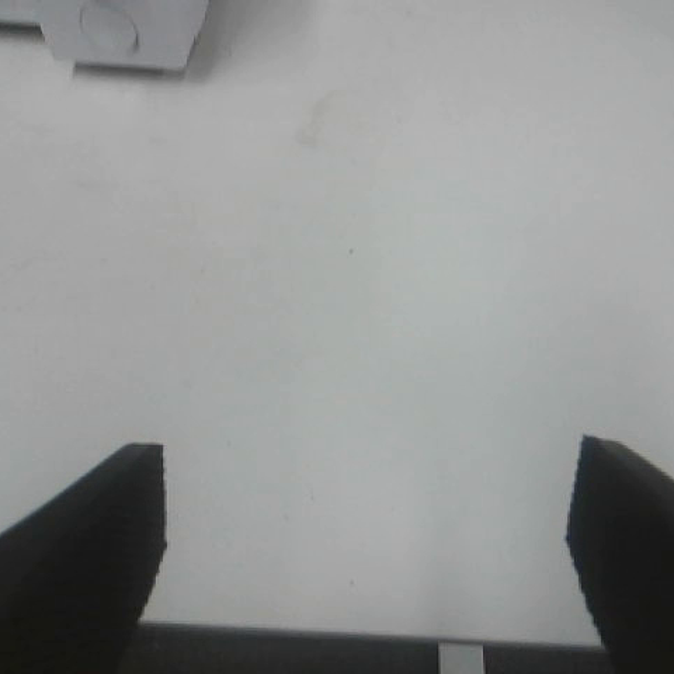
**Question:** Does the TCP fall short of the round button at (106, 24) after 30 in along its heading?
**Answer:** No

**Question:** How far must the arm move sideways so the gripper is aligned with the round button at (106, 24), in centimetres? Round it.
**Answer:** 16 left

